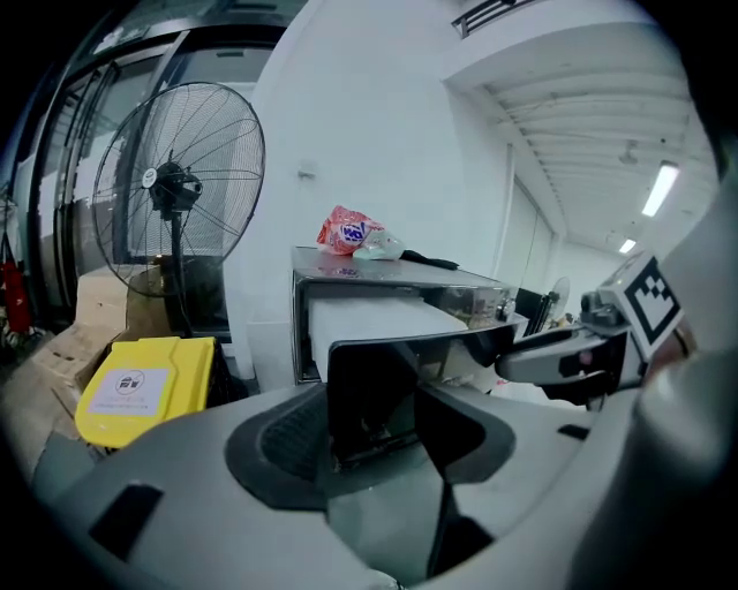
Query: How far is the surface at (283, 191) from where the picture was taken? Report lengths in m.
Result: It's 0.72 meters away.
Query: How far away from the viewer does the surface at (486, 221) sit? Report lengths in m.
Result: It's roughly 1.43 meters from the lens.
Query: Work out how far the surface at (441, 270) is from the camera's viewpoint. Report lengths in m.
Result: 0.51 meters.
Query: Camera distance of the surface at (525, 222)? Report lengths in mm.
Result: The camera is 2119 millimeters from the surface at (525, 222).
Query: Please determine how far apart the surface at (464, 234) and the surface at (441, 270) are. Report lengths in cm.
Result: Best guess: 111 centimeters.
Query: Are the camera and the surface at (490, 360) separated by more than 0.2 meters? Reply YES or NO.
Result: NO.
